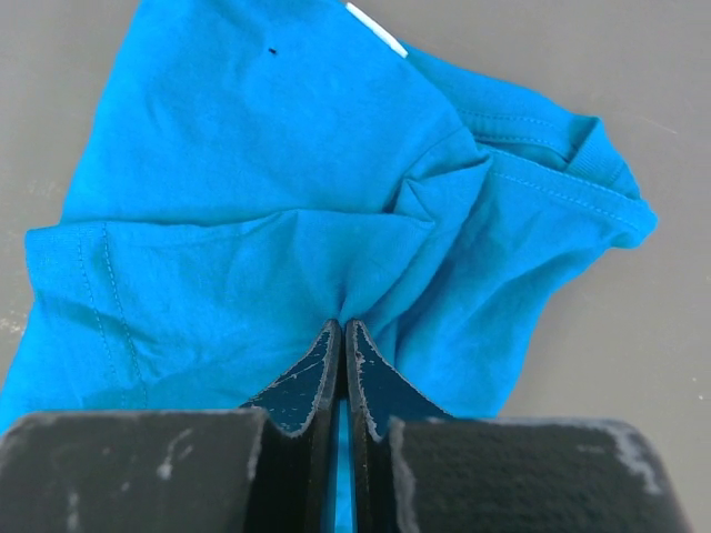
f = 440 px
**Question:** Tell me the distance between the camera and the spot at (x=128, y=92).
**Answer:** 14.7 cm

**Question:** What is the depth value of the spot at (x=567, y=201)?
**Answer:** 16.6 cm

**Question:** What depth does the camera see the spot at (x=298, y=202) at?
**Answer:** 15.8 cm

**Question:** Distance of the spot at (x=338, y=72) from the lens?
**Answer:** 15.7 cm

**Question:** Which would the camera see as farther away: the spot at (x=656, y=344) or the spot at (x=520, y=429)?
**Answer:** The spot at (x=656, y=344)

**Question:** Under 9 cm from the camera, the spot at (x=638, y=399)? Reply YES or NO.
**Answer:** NO

